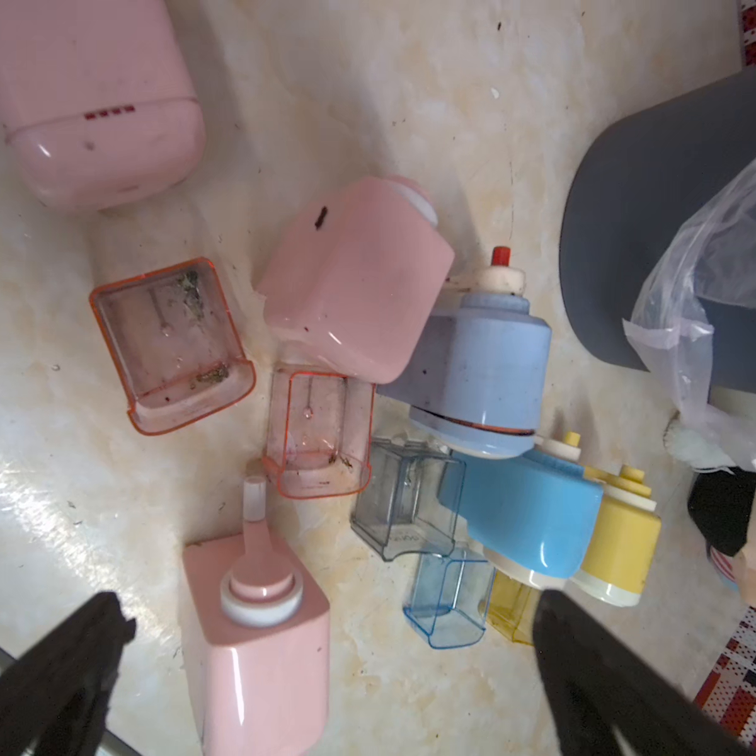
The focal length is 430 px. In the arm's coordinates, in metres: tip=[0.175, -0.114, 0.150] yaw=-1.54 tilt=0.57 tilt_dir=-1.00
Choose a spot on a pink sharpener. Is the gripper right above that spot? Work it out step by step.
Pink sharpener: at (257, 654)
Spot straight below the gripper: (190, 430)
Error right in the image ≈ 0.005 m
Error up in the image ≈ -0.064 m
Image right, in the arm's axes = (cos(yaw), sin(yaw)) = (cos(-1.54), sin(-1.54)) = (0.031, -1.000)
Image up, in the arm's axes = (-sin(yaw), cos(yaw)) = (1.000, 0.031)
Move = error right × image right + error up × image up = 0.005 × (0.031, -1.000) + (-0.064) × (1.000, 0.031) = (-0.064, -0.007) m
Target = tip + move = (0.175, -0.114) + (-0.064, -0.007) = (0.111, -0.121) m
Length of the move = √((-0.064)² + (-0.007)²) = 0.064 m
Lined up (within 0.02 m)? 0.064 ≥ 0.02, so no
